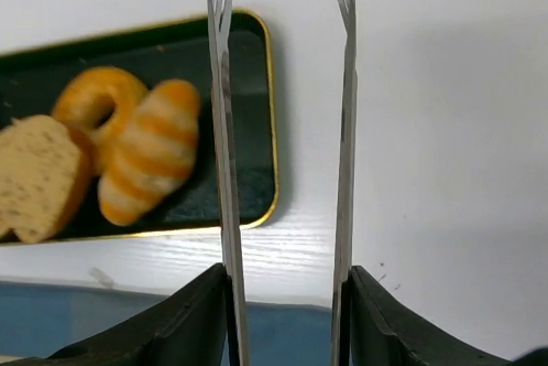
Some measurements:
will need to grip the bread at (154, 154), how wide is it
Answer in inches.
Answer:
Around 2.4 inches
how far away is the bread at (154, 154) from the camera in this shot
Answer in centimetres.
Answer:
Around 33.8 centimetres
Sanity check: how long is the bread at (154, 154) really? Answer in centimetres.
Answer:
Around 13.1 centimetres
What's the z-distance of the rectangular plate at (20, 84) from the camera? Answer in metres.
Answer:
Around 0.425 metres
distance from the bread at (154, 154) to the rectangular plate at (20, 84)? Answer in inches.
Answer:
Around 8.0 inches
